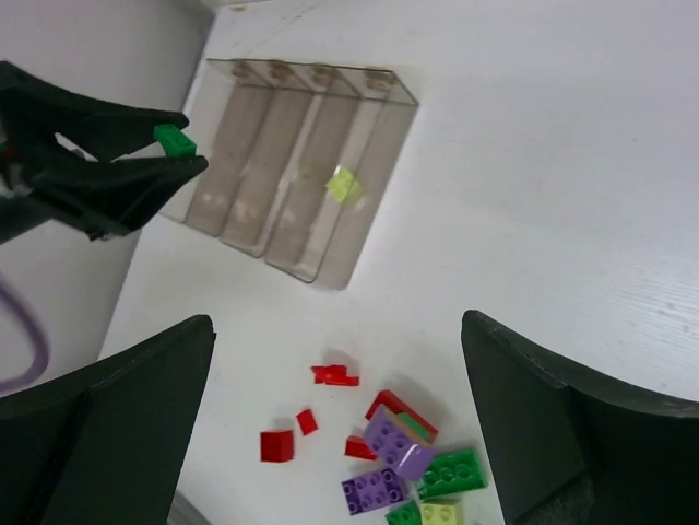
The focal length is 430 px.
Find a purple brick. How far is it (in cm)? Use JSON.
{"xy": [409, 456], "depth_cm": 34.9}
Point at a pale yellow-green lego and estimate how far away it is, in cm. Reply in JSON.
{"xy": [343, 186], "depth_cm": 48.1}
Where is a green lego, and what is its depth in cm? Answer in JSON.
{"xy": [452, 473], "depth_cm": 37.0}
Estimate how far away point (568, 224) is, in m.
0.368
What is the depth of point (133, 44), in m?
0.729
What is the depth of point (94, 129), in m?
0.308
